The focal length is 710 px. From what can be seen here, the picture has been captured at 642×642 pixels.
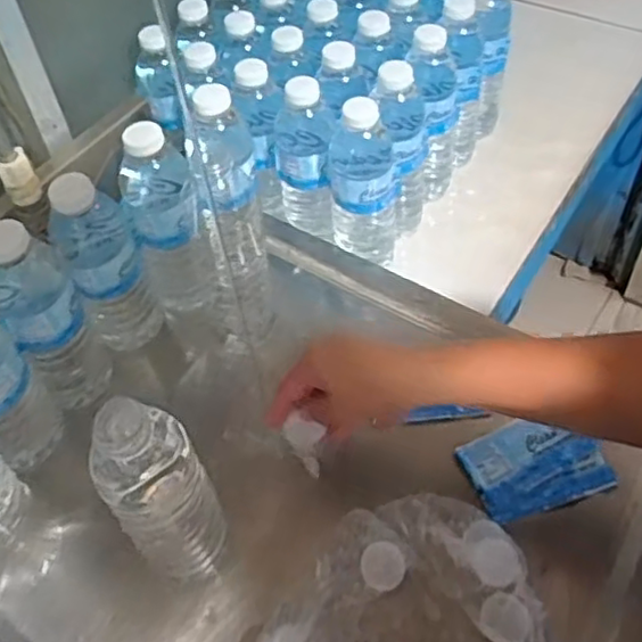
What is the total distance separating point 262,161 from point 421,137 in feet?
0.52

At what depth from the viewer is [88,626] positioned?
558 mm

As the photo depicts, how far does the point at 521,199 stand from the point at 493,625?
469 mm

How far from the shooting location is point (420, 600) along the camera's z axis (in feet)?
1.77

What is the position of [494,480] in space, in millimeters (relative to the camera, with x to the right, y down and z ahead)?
(133, 118, 582)

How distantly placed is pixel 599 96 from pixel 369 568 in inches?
26.02

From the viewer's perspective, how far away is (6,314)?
51.0 centimetres

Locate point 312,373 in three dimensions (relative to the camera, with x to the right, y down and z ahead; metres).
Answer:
(-0.007, 0.034, 0.522)

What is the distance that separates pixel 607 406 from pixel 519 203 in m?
0.41

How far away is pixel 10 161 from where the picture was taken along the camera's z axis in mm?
533

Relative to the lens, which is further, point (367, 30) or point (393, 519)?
point (367, 30)

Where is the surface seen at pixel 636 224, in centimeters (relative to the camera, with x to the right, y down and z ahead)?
(69.7, -22.3, 159.1)

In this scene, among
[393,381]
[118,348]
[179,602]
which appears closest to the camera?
[393,381]

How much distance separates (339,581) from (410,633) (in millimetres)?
57

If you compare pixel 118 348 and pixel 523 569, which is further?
pixel 118 348

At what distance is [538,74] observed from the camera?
91.5 cm

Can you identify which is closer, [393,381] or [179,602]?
[393,381]

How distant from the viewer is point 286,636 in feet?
1.72

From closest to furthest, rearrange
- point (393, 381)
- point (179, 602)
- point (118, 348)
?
point (393, 381)
point (179, 602)
point (118, 348)

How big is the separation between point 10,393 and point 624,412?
1.358 ft

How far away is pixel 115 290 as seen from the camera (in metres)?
0.57

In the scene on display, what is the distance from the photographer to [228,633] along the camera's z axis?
535mm

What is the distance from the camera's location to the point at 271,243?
29.00 inches
